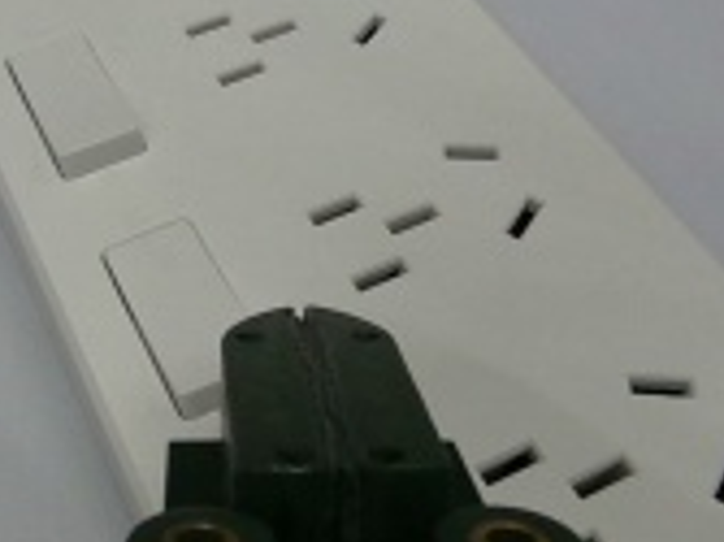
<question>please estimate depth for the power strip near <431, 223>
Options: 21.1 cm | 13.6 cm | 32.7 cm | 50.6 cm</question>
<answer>13.6 cm</answer>
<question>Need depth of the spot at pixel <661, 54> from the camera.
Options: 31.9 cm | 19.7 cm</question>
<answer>19.7 cm</answer>
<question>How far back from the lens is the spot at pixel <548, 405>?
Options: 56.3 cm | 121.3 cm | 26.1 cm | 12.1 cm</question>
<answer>12.1 cm</answer>
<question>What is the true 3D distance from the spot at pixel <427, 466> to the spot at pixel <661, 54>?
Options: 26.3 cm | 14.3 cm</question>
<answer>14.3 cm</answer>
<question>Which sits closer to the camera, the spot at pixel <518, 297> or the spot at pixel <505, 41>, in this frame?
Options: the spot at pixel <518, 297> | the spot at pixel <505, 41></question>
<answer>the spot at pixel <518, 297></answer>
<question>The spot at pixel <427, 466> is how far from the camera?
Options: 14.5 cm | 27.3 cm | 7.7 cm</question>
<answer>7.7 cm</answer>
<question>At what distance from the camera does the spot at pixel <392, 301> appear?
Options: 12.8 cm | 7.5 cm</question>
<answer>12.8 cm</answer>
